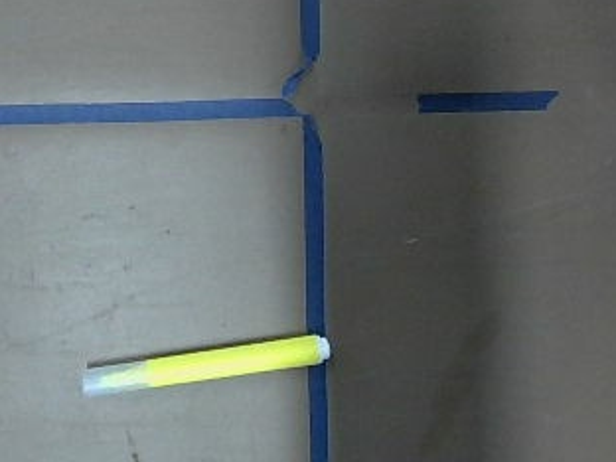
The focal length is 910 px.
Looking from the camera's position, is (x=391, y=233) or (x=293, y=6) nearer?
(x=293, y=6)

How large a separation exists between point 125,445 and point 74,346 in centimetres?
6.3

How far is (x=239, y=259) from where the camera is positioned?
49.0 cm

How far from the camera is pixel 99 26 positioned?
1.507ft

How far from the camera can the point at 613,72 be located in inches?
18.69

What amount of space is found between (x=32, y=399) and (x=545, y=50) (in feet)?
1.090

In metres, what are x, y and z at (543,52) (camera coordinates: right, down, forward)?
(0.123, -0.093, 0.471)

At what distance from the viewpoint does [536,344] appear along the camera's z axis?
508 mm

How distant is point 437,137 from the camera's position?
0.479 m

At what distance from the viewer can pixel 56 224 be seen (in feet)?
1.580

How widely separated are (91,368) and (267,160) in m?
0.148

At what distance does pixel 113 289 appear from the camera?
0.491 metres

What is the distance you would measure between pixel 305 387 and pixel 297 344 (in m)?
0.029

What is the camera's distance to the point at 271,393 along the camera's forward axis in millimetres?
508

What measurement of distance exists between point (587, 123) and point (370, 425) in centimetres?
20.3

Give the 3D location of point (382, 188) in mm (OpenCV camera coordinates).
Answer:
(39, -23, 484)

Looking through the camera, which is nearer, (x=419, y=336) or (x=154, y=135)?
(x=154, y=135)

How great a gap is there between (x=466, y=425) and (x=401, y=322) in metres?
0.072

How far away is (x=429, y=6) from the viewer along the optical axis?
18.24 inches

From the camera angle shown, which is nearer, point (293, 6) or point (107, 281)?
point (293, 6)

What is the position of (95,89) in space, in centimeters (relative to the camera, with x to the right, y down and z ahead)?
(-10.9, -7.3, 46.7)
